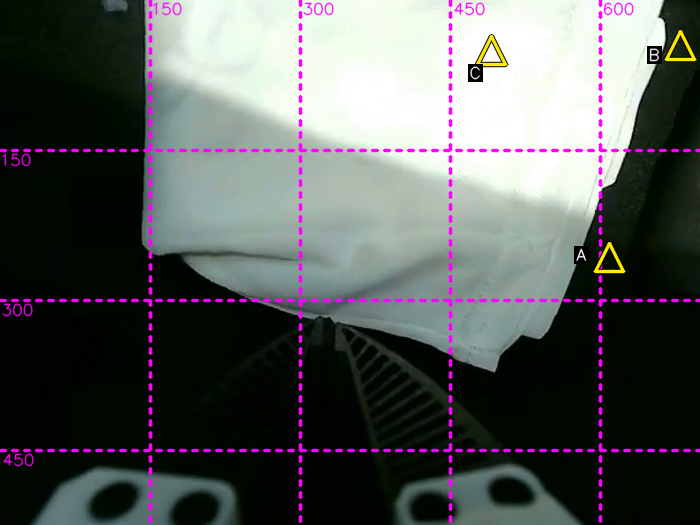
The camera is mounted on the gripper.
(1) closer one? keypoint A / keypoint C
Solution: keypoint C
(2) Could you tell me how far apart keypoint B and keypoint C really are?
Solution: around 70 mm
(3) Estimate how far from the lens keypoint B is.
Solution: around 179 mm
